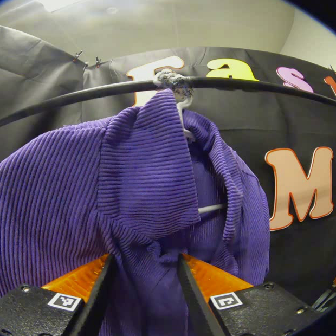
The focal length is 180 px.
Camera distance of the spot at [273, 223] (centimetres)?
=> Approximately 41.5 cm.
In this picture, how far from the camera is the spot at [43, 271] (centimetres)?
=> 7.6 cm or so.
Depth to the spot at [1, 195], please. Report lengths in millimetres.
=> Maybe 70 mm.
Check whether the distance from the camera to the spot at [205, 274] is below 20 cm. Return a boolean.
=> true
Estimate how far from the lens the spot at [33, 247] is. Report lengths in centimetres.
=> Maybe 7.8 cm.
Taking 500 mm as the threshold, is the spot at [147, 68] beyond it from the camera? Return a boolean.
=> true
